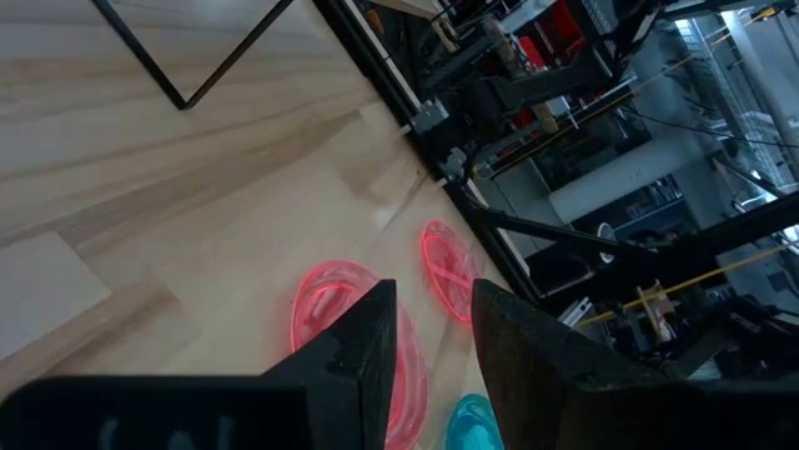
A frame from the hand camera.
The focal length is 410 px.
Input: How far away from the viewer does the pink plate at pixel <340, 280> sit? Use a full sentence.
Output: The camera is separated from the pink plate at pixel <340, 280> by 36.1 cm.
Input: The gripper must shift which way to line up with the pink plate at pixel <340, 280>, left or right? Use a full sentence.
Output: Relative to the gripper, the pink plate at pixel <340, 280> is on the left.
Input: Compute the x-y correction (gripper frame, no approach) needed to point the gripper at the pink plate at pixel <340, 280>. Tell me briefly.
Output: Go 6.6 cm left and 11.0 cm down.
